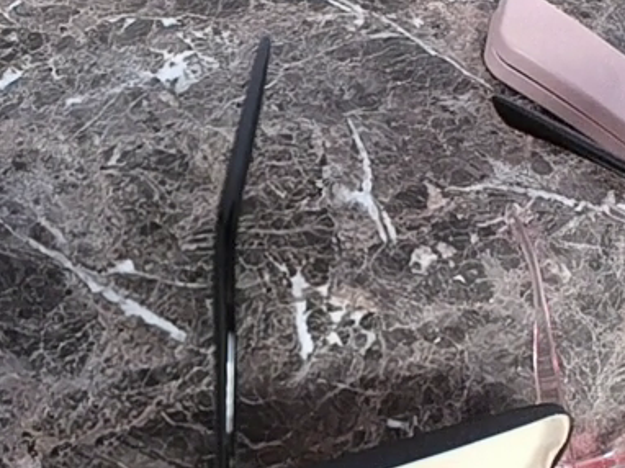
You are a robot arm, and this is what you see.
In this image, the depth of the point at column 215, row 457 is roughly 8.6 inches.
The vector from the point at column 241, row 377 to the point at column 216, row 313 has a length of 1.2 inches.
The distance separating the point at column 215, row 457 and the point at column 606, row 333 is roughly 9.1 inches.
The point at column 216, row 313 is at a depth of 9.4 inches.
The range from the camera to the point at column 234, row 210 is 10.2 inches.
Measured in 3D, the distance from the point at column 234, row 210 to the point at column 23, row 395 is 5.0 inches.
Of the point at column 606, row 333 and the point at column 23, row 395, the camera is farther from the point at column 606, row 333.
